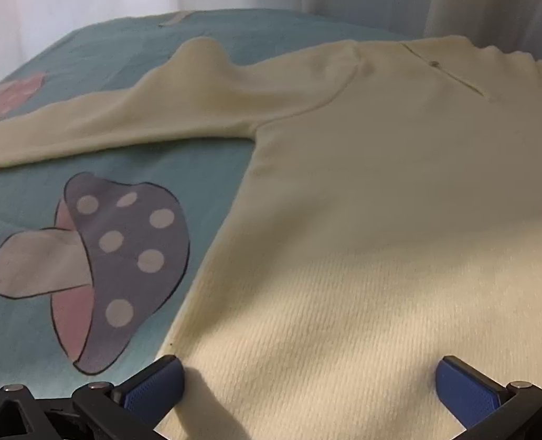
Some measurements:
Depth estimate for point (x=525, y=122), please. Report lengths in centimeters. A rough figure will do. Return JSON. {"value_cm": 26}
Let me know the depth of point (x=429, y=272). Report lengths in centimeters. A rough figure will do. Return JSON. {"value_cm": 17}
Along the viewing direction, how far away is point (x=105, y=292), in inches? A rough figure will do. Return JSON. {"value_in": 7}
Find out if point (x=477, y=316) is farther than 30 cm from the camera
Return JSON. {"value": false}
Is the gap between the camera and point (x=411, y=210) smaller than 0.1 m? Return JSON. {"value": false}
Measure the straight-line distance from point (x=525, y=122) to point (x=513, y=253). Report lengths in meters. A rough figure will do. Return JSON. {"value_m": 0.15}
